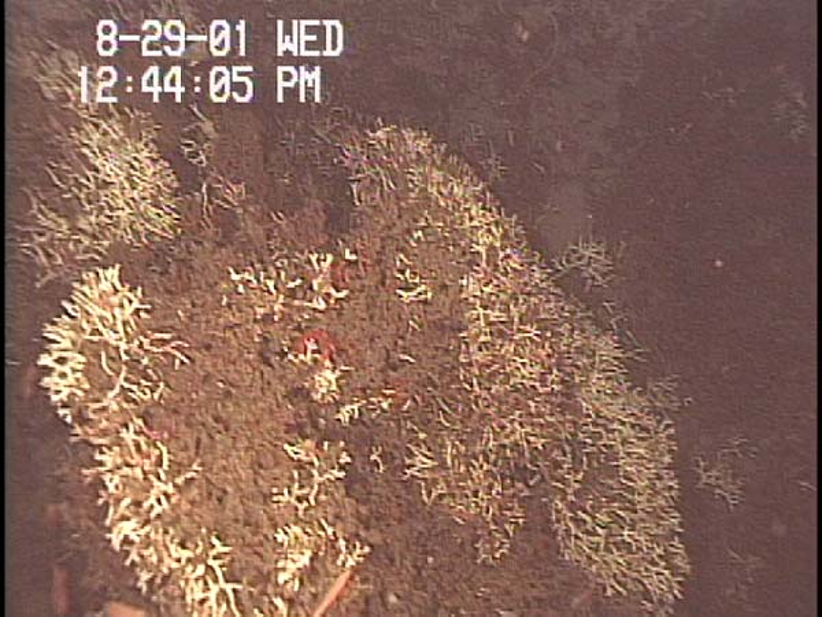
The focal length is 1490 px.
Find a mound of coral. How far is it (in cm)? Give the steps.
Pixel: (340, 358)
Edges: (44, 380), (663, 413)
Apparent size = sqrt((663 - 44)**2 + (413 - 380)**2) = 620 px
Actual size ~ 100.0 cm
Depth = focal length * actual size / apparent size = 1490 * 100.0 / 620 = 240.3 cm
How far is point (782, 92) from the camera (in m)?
2.449
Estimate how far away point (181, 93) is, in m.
2.419
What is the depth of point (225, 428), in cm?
238.3
